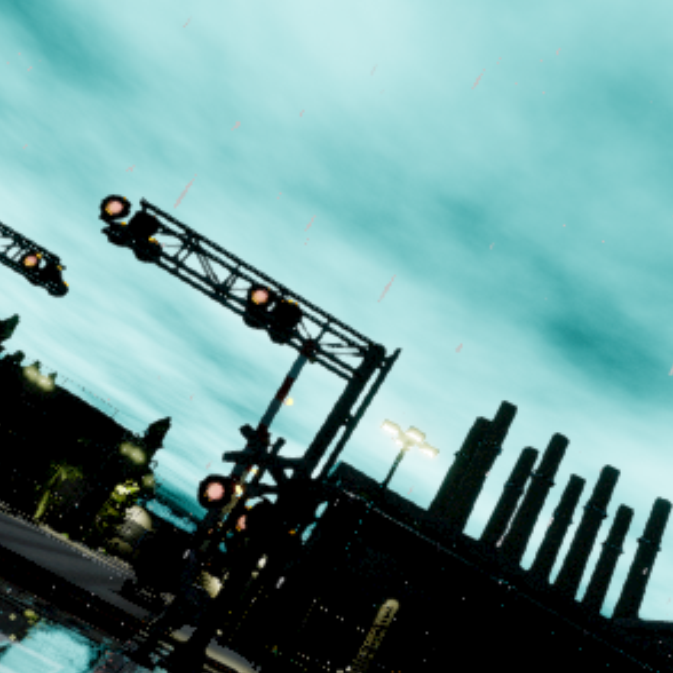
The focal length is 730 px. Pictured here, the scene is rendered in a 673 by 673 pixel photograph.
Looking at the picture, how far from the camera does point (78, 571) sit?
41.3 m

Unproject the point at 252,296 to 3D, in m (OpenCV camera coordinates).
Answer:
(-1.83, -1.02, 19.43)

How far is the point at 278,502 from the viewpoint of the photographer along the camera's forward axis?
1863 cm

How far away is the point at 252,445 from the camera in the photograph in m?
17.5

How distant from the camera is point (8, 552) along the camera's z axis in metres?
25.1

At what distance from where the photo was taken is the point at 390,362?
19.9 meters

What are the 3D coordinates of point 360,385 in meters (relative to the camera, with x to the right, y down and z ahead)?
(0.89, 1.32, 19.78)

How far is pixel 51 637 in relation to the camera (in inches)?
612

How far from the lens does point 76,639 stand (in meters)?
17.0

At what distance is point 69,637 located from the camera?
55.0ft

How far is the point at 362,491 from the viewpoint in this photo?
42.6 meters
